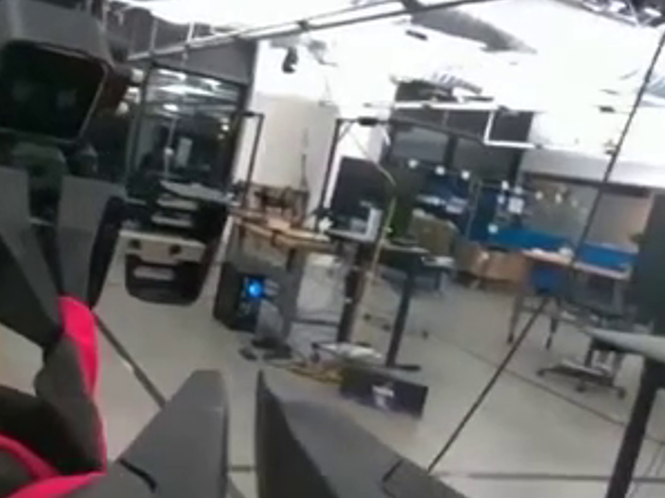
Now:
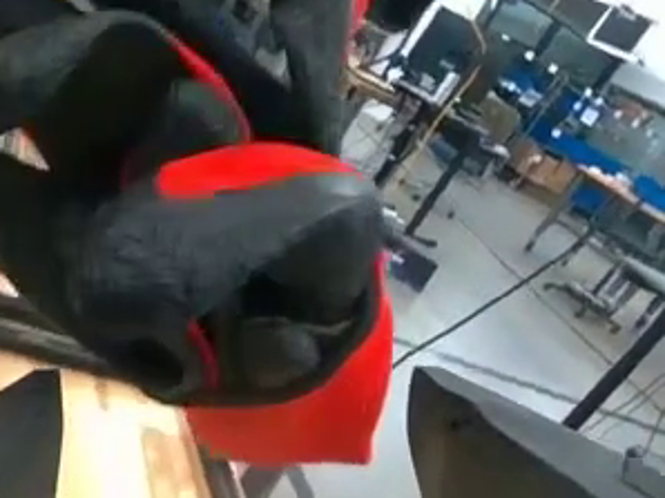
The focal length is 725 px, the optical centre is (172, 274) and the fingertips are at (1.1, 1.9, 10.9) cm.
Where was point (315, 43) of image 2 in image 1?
[59, 398]
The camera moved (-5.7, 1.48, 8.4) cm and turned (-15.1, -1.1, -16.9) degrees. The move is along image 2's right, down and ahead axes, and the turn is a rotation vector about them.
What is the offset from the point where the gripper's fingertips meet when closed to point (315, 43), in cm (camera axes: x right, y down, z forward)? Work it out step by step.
Same point in image 1: (59, 398)
Lens distortion: small
Without the rotation = (59, 398) rotated by (15.1, 1.1, 16.9) degrees = (71, 172)
Shift in x = 71 - 315 = -244 px
Pixels from centre = 71 - 172 = -101 px
Depth = (focal length * move right - pixels from centre * move ahead) / shift = (725 * (-5.7) - (-101) * 8.4) / (-244) = (-4132.5 - (-848.4)) / (-244) = -3284.1 / (-244) = 13.5 cm
Right of the camera = (x - centre x) * depth / focal length = (315 - 172) * 13.5 / 725 = 2.7 cm
Down from the camera = (y - centre y) * depth / focal length = (43 - 274) * 13.5 / 725 = -4.3 cm
Offset = (right, down, depth) - fingertips = (2.7, -4.3, 13.5) - (1.1, 1.9, 10.9) = (1.6, -6.2, 2.6) cm
Is that point where the fingertips would close? no
